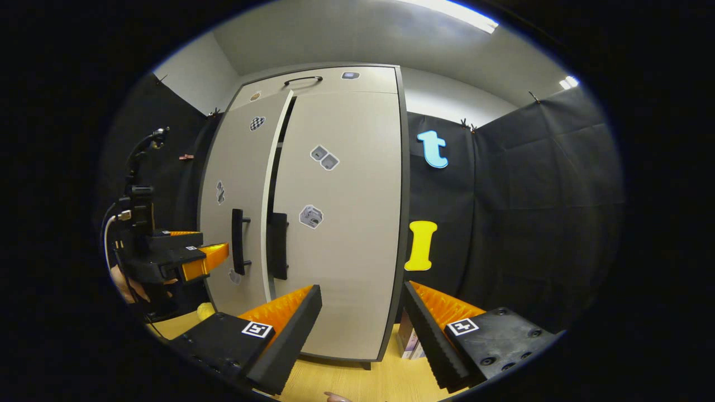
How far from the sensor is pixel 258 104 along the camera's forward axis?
0.302 meters

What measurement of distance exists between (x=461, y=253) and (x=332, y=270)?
1.001m

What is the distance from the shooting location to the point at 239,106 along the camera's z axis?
376mm

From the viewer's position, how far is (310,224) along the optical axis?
31.7 cm

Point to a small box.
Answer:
(409, 340)

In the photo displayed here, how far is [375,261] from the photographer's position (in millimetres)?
314

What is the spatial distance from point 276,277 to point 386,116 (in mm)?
427

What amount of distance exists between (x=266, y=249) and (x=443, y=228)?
0.986 meters

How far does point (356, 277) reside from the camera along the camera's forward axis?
0.311 meters

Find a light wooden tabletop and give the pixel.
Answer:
(347, 383)

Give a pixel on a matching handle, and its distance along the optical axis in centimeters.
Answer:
[278,245], 27.7 centimeters

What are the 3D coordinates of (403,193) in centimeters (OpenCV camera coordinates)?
(8.5, -2.5, 32.4)

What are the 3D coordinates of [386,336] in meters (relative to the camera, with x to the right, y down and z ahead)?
(0.067, 0.347, 0.304)

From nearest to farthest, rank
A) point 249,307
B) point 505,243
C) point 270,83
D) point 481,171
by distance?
point 249,307
point 270,83
point 505,243
point 481,171

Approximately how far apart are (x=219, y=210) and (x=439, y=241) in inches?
41.97

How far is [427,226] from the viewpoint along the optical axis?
98.3 centimetres

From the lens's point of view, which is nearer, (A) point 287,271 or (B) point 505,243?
(A) point 287,271

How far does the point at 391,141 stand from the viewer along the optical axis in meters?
0.331

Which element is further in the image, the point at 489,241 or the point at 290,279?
the point at 489,241

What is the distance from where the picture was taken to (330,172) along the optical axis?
1.064 ft
